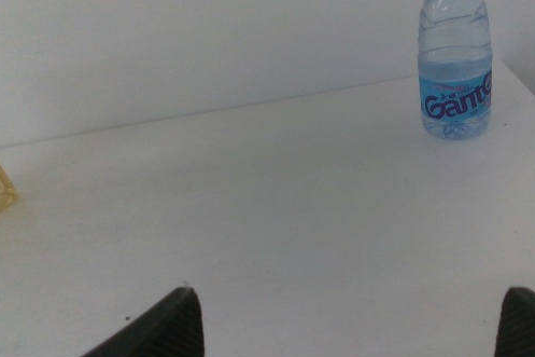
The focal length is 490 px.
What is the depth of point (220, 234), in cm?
40.6
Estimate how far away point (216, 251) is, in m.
0.387
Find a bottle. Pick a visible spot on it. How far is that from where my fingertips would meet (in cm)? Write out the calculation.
Where the fingertips would meet: at (351, 322), depth ≈ 11.9 cm
Bottle: at (454, 41), depth ≈ 41.6 cm
Ahead = object depth − fingertip depth = 41.6 − 11.9 = 29.7 cm
Right of the fingertips ≈ 10.4 cm
Down from the fingertips ≈ -16.0 cm
Straight-line distance = √(ahead² + right² + down²) = √(29.7² + 10.4² + (-16.0)²) = 35.3 cm
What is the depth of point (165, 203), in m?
0.460
